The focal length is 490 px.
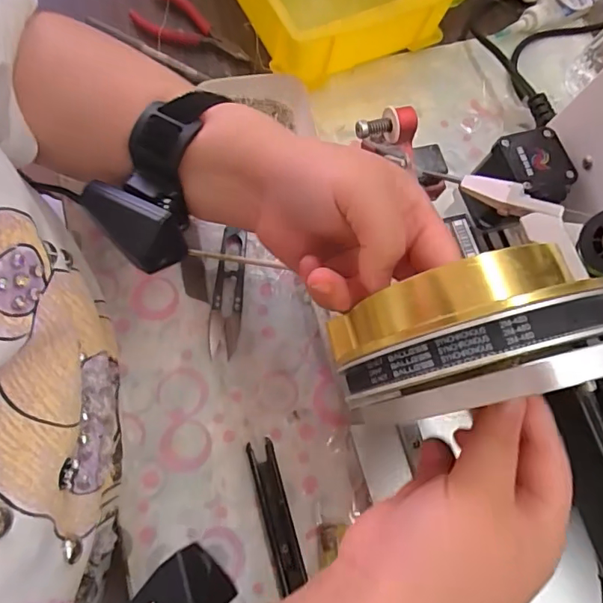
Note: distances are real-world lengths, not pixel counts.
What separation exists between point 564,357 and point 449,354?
3.6 cm

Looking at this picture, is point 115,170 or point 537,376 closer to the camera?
point 537,376

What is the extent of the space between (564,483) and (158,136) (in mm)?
248

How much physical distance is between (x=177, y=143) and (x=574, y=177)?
0.802ft

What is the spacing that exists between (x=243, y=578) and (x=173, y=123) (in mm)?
288

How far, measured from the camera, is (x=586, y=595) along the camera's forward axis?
332mm

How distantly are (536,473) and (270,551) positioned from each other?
0.188 m

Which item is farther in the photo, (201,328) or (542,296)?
(201,328)

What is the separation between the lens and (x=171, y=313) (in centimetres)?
36.6

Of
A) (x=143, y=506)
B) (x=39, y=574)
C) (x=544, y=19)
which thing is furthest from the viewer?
(x=544, y=19)

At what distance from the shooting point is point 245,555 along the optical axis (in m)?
0.335

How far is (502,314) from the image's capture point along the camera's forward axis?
17.4 cm

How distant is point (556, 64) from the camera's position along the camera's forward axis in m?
0.486

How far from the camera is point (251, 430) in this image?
0.349m

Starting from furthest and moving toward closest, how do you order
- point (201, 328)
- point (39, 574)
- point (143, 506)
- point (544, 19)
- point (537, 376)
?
point (544, 19) → point (201, 328) → point (143, 506) → point (39, 574) → point (537, 376)

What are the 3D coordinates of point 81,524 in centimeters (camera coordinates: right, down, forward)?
(-11.5, 11.6, 26.0)

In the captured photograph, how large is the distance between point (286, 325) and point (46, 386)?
0.182 metres

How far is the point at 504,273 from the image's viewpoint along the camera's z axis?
0.197 meters

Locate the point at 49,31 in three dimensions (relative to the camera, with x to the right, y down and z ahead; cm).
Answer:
(-15.7, -16.8, 28.2)

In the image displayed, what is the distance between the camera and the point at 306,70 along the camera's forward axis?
409mm

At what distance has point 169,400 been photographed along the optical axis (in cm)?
34.9

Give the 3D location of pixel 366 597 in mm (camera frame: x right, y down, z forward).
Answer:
(24, 112, 200)
